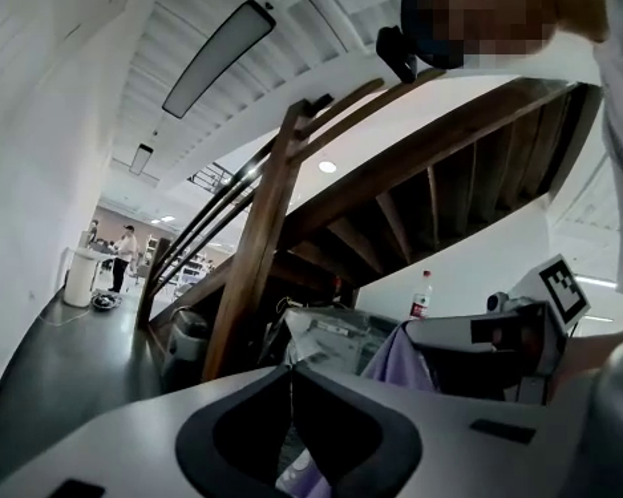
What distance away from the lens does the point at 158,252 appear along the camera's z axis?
2170mm

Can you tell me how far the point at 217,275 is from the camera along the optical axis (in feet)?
4.49

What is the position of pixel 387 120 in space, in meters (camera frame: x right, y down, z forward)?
(0.430, -0.723, 1.024)

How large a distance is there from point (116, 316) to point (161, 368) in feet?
4.80

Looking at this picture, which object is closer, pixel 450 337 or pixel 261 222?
pixel 450 337

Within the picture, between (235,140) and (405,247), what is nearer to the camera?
(405,247)

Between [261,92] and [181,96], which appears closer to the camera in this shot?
[181,96]

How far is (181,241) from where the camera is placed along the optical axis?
185.5 centimetres

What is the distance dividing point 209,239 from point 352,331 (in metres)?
1.35

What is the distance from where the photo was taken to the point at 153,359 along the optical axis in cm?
149.0

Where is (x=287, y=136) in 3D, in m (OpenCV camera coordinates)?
(-0.138, -0.719, 1.200)

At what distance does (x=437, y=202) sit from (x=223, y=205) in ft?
5.19

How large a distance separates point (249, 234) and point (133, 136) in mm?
2868

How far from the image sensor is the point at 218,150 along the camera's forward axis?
208.3 cm

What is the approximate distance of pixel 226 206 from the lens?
4.899ft

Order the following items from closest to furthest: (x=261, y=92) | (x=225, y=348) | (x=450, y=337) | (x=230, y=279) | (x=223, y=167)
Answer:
(x=450, y=337)
(x=225, y=348)
(x=230, y=279)
(x=261, y=92)
(x=223, y=167)

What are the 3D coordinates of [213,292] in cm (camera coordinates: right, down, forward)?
(-71.3, 31.2, 132.9)

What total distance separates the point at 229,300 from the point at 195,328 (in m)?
0.43

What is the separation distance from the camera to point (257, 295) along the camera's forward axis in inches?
39.94

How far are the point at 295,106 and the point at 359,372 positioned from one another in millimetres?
1589

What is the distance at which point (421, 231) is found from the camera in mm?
1494

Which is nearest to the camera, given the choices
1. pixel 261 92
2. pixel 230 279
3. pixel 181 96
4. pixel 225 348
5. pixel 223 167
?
pixel 225 348

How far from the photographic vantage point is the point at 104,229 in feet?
13.58
